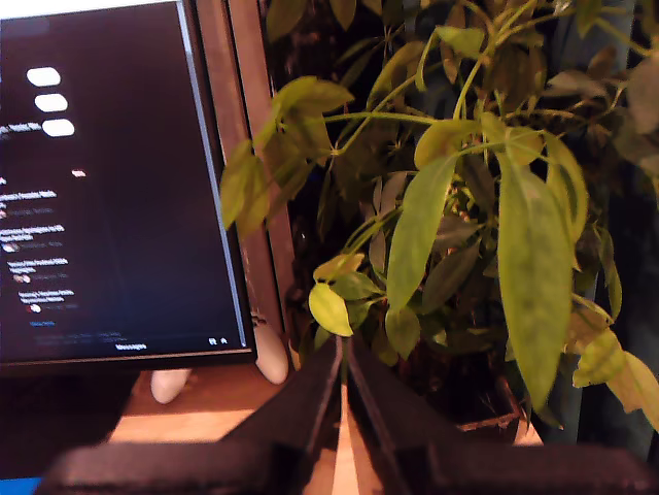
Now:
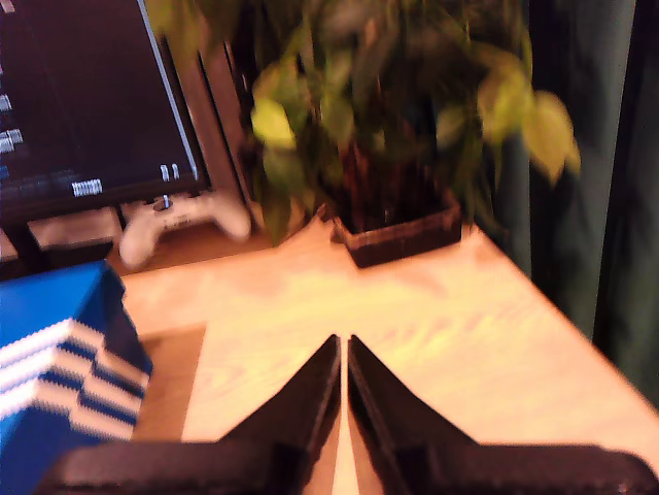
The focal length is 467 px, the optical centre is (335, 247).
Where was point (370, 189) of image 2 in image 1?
[420, 363]
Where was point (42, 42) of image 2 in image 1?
[110, 215]
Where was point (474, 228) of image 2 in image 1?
[530, 427]
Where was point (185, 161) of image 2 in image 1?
[236, 338]
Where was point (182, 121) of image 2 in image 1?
[239, 296]
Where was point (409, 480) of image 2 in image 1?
on the gripper
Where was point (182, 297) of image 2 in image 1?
hidden
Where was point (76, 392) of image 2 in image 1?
out of view
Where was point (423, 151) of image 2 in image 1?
[485, 346]
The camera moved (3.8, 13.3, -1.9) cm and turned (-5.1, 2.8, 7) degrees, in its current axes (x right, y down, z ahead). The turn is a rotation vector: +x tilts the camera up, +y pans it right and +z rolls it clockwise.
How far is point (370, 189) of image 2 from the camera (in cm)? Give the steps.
Match in image 1: (420, 363)
Lens distortion: small
With the camera's turn undone = (420, 363) rotated by (5.1, -2.8, -7) degrees = (406, 310)
Disparity in y = 310 - 189 = 121 px
Pixels from centre = 310 - 247 = 63 px
Depth = (focal length · move down - pixels from centre · move ahead) / disparity = (467 · 13.3 - 63 · (-1.9)) / 121 = (6211.1 - (-119.7)) / 121 = 6330.8 / 121 = 52.3 cm
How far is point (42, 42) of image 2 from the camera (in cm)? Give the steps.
Match in image 1: (110, 215)
Lens distortion: small
With the camera's turn undone = (110, 215) rotated by (5.1, -2.8, -7) degrees = (74, 202)
Disparity in y = 202 - 42 = 160 px
Pixels from centre = 202 - 247 = -45 px
Depth = (focal length · move down - pixels from centre · move ahead) / disparity = (467 · 13.3 - (-45) · (-1.9)) / 160 = (6211.1 - 85.5) / 160 = 6125.6 / 160 = 38.3 cm
